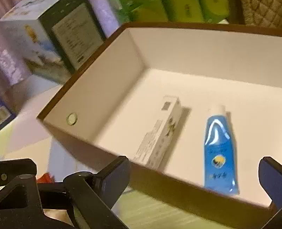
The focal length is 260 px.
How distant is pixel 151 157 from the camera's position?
357 mm

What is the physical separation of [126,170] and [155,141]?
0.793 ft

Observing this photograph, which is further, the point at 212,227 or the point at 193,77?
the point at 193,77

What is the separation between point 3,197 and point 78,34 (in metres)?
0.495

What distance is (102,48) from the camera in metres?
0.451

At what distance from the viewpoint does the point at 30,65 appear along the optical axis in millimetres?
692

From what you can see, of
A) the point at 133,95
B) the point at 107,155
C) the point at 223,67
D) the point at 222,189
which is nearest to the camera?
the point at 107,155

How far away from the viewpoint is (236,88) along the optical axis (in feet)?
1.377

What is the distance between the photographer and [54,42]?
0.487 meters

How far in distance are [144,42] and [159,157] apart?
0.752ft

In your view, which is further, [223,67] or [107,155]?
[223,67]

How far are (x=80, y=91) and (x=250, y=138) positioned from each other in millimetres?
280

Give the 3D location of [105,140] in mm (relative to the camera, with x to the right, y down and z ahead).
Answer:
(-64, 46, 459)

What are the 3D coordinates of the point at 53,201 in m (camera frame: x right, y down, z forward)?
(-0.033, 0.031, 0.088)

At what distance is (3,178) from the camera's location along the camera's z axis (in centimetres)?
17.0

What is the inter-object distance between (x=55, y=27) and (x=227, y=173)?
0.405m

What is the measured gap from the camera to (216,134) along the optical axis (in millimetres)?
353

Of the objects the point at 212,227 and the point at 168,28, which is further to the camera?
the point at 168,28

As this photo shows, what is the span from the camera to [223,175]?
323 millimetres

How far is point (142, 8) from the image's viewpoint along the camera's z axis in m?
0.476

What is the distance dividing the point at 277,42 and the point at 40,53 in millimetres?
488

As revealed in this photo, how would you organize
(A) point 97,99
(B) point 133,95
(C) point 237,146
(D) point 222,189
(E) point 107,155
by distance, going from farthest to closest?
(B) point 133,95 > (A) point 97,99 > (C) point 237,146 > (D) point 222,189 > (E) point 107,155

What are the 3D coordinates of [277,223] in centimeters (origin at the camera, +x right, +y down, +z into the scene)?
(3.5, 3.0, 5.8)
